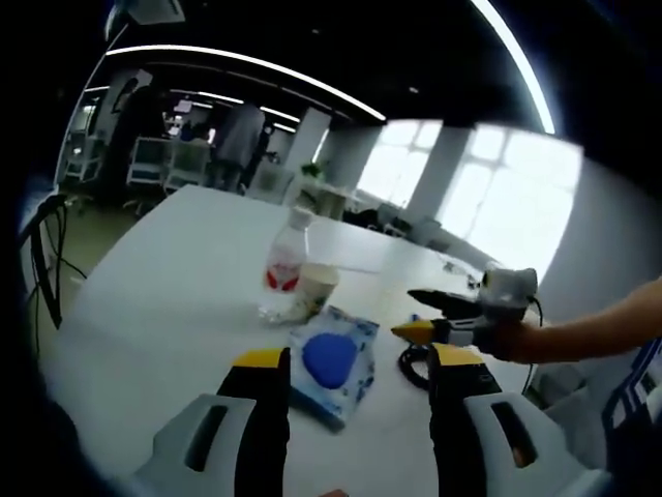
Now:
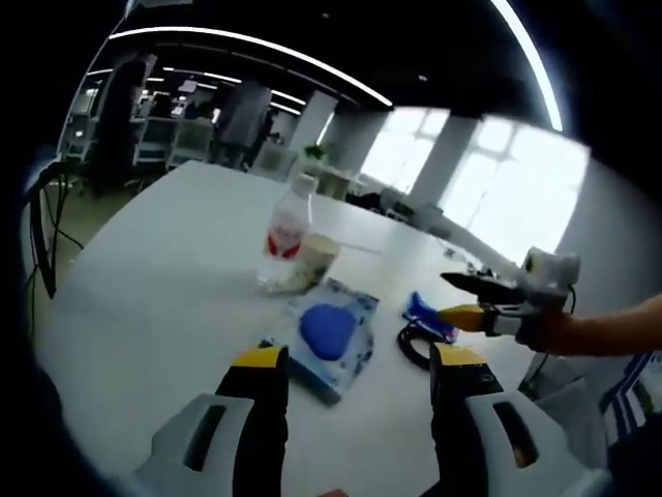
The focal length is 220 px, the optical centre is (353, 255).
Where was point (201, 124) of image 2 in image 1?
[197, 145]
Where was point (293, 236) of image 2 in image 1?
[291, 270]
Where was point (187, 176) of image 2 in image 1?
[186, 202]
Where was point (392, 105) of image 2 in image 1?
[385, 119]
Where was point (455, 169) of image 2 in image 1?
[451, 180]
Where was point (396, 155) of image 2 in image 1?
[392, 170]
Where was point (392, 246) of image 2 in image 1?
[390, 265]
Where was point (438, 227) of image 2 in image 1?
[436, 240]
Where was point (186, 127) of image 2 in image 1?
[182, 149]
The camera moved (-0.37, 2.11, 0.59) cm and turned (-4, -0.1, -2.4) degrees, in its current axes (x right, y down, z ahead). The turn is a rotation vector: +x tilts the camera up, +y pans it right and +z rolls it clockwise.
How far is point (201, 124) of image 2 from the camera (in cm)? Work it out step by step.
Match in image 1: (197, 145)
Lens distortion: too large to triangulate
Depth ≈ 147.7 cm
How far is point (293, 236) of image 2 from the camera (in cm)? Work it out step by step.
Match in image 1: (291, 270)
Lens distortion: small
Without the rotation = (291, 270) rotated by (4, 0.1, 2.4) degrees = (291, 252)
Disparity in y = 252 − 236 = 16 px
Pixels from centre = 252 − 255 = -3 px
Depth = (focal length × move down − pixels from centre × move ahead) / disparity = (220 × 2.11 − (-3) × 0.59) / 16 = (464.2 − (-1.77)) / 16 = 465.97 / 16 = 29.1 cm
